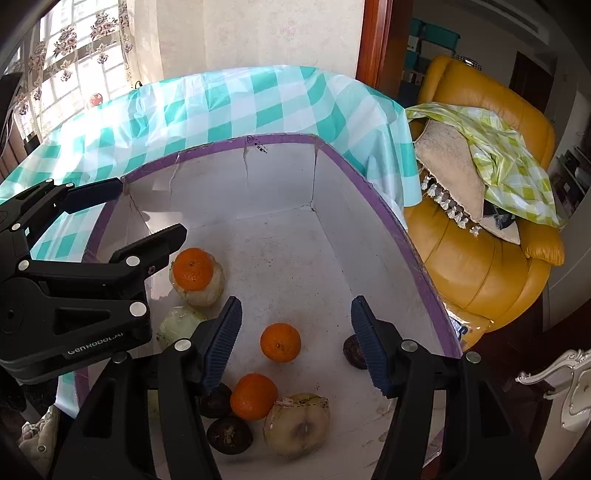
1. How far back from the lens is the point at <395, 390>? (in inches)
It's about 2.3 inches away.
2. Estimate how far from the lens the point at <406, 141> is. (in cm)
The depth is 27.6 centimeters.
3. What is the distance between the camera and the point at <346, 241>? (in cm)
Maybe 24.9 centimeters.
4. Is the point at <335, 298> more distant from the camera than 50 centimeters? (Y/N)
N.
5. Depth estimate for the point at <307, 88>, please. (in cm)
About 37.2 centimeters from the camera.
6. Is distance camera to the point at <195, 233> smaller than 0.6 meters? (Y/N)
Y.
